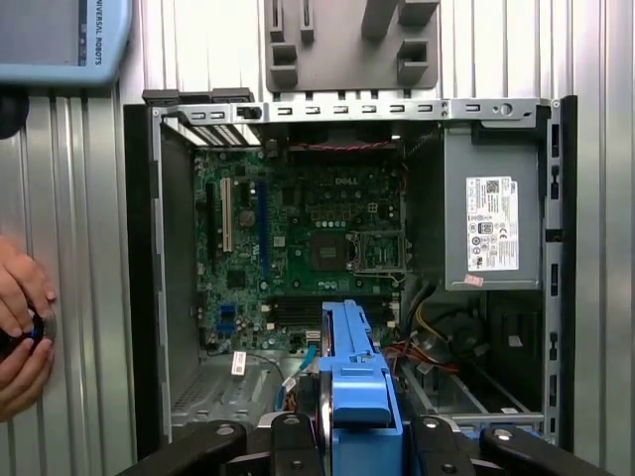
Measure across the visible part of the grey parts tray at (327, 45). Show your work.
Real span ≈ 20.5 cm
Opposite edges: (266, 46), (437, 46)
Apparent span = 437 - 266 = 171 px
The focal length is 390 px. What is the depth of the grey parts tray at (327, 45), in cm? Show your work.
Distance = focal length · real span / apparent span = 390 · 20.5 / 171 = 46.8 cm
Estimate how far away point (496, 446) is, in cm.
10.4
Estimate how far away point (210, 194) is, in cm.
45.9
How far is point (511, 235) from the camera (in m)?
0.324
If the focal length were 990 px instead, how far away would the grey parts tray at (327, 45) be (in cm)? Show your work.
Distance = focal length · real span / apparent span = 990 · 20.5 / 171 = 118.7 cm
